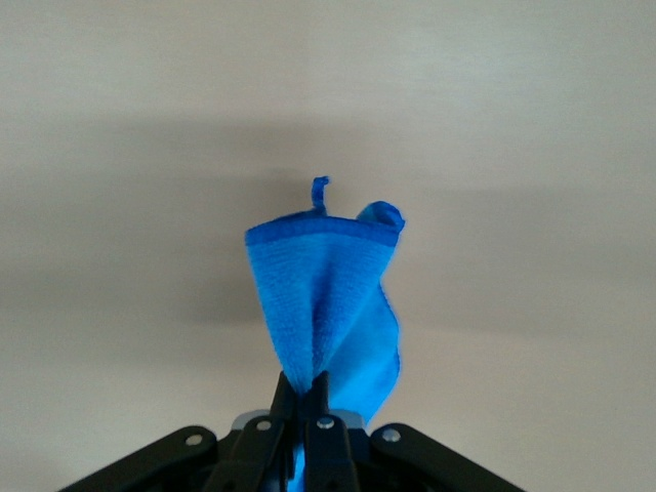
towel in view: yes
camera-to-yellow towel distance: no yellow towel in this image
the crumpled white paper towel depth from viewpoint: not in view
